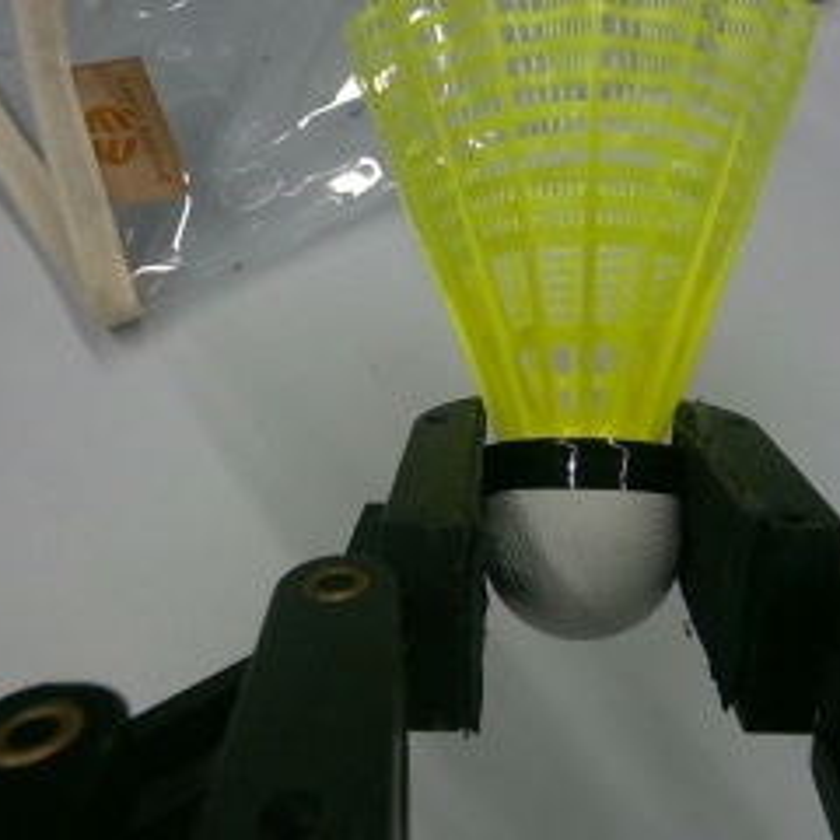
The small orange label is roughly 16mm across.
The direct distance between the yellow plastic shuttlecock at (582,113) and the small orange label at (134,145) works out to 144mm.
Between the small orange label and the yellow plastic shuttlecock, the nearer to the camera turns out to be the yellow plastic shuttlecock.
